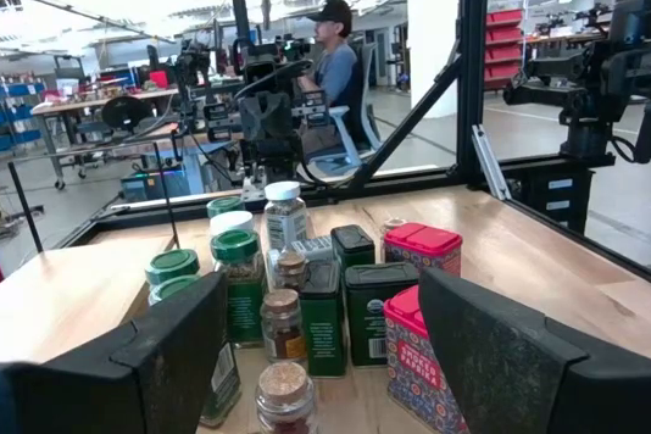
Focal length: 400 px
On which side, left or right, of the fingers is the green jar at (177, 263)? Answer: The green jar at (177, 263)? left.
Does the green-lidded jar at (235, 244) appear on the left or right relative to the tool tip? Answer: Going by the photo, left.
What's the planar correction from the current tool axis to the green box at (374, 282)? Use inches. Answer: Shift 2.2 inches right and 3.8 inches down.
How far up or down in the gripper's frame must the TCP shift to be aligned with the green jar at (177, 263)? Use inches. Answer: It's 3.6 inches down.
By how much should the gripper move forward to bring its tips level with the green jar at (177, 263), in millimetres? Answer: About 195 millimetres along the axis.
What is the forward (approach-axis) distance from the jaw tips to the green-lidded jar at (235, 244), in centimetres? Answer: I'd say 22.8 centimetres.
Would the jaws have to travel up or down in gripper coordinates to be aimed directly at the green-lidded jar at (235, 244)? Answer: Move the gripper down.
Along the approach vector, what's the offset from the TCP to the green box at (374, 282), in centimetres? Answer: 17.9 centimetres along the approach axis.
